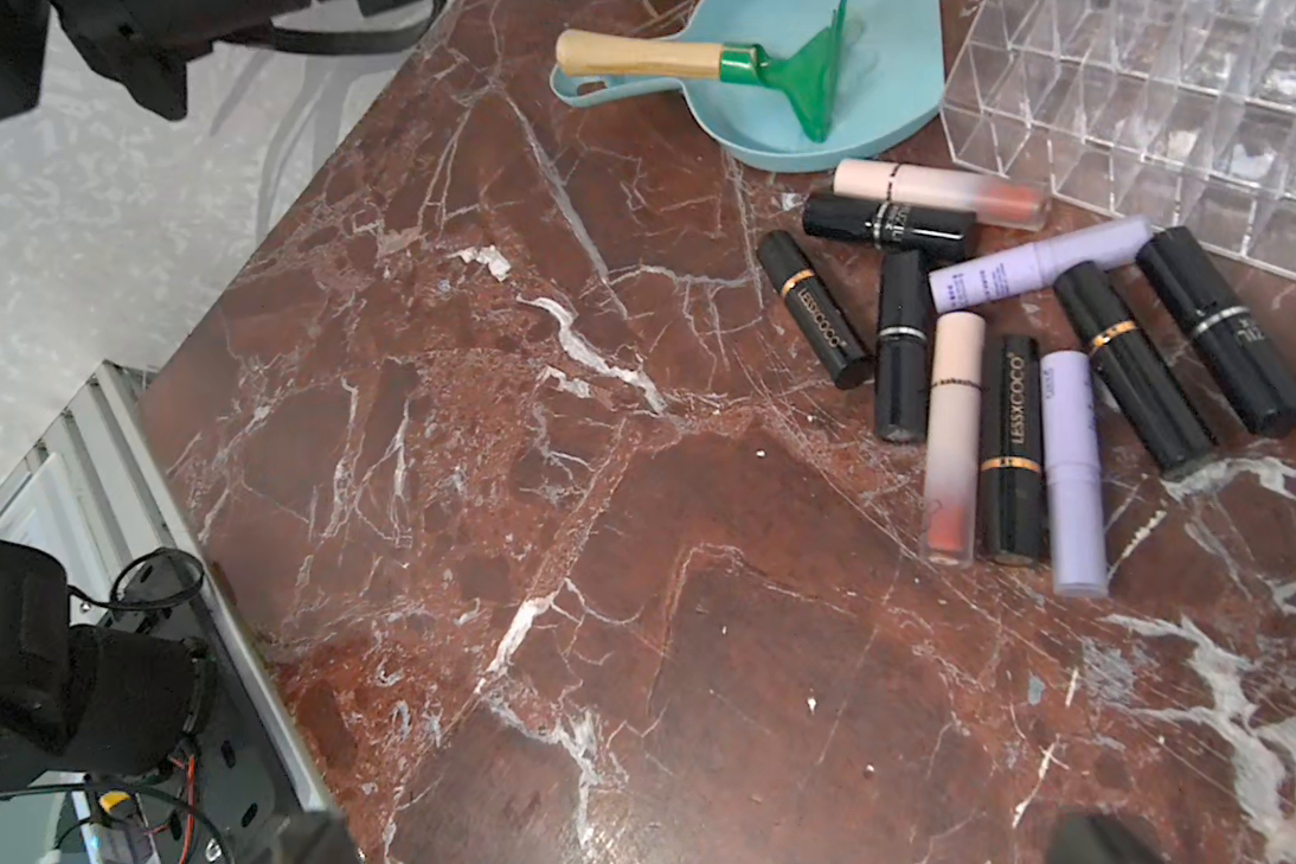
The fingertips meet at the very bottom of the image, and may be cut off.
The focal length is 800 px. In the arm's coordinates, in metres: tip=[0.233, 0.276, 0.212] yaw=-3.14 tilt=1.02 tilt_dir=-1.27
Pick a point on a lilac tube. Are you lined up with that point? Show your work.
Lilac tube: at (1067, 395)
Spot straight below the gripper: (974, 848)
Gap right in the image ≈ 0.054 m
Gap up in the image ≈ 0.134 m
Image right, in the arm's axes = (cos(yaw), sin(yaw)) = (cos(-3.14), sin(-3.14)) = (-1.000, -0.002)
Image up, in the arm's axes = (-sin(yaw), cos(yaw)) = (0.002, -1.000)
Move = gap right × image right + gap up × image up = 0.054 × (-1.000, -0.002) + 0.134 × (0.002, -1.000) = (-0.054, -0.134) m
New position = tip + move = (0.233, 0.276) + (-0.054, -0.134) = (0.179, 0.142) m
Distance to move = √((-0.054)² + (-0.134)²) = 0.144 m
Lined up (within 0.02 m)? 0.144 ≥ 0.02, so no
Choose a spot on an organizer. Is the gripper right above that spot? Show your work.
Organizer: at (1217, 119)
Spot straight below the gripper: (974, 848)
Gap right in the image ≈ 0.125 m
Gap up in the image ≈ 0.228 m
Image right, in the arm's axes = (cos(yaw), sin(yaw)) = (cos(-3.14), sin(-3.14)) = (-1.000, -0.002)
Image up, in the arm's axes = (-sin(yaw), cos(yaw)) = (0.002, -1.000)
Move = gap right × image right + gap up × image up = 0.125 × (-1.000, -0.002) + 0.228 × (0.002, -1.000) = (-0.125, -0.228) m
New position = tip + move = (0.233, 0.276) + (-0.125, -0.228) = (0.108, 0.048) m
Distance to move = √((-0.125)² + (-0.228)²) = 0.260 m
Lined up (within 0.02 m)? 0.260 ≥ 0.02, so no
